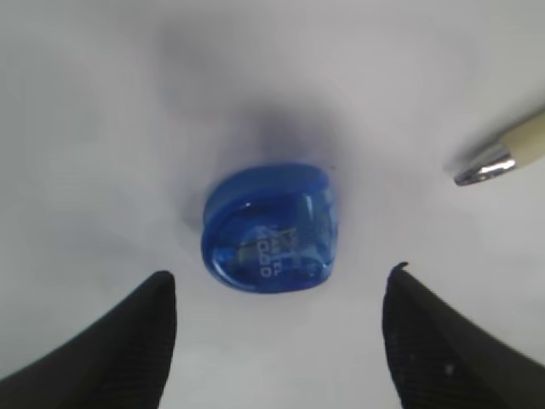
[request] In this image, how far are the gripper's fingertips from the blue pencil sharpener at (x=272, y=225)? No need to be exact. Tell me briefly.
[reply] From the end effector fingertips to the blue pencil sharpener at (x=272, y=225) it is 2cm.
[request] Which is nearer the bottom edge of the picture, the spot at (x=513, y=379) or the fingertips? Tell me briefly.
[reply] The spot at (x=513, y=379) is nearer the bottom of the picture than the fingertips.
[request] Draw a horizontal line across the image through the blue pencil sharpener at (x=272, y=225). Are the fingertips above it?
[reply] No.
